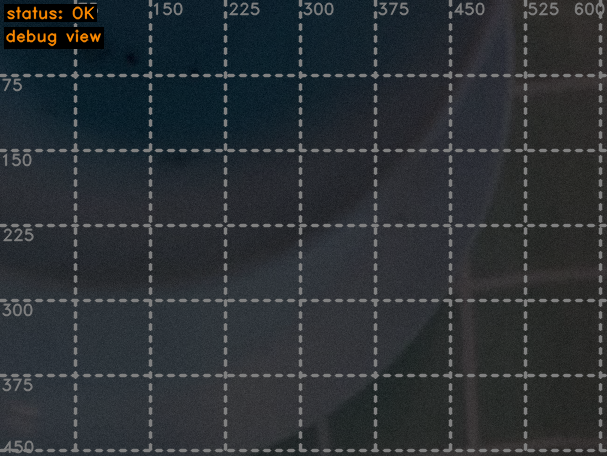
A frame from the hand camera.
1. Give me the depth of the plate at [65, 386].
28.8 centimetres
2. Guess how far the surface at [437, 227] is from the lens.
28.1 centimetres
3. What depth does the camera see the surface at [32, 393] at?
28.7 centimetres
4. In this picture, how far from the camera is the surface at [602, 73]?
28.0 centimetres
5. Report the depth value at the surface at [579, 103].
28.2 centimetres
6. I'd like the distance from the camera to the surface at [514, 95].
28.0 centimetres
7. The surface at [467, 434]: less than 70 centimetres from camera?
yes
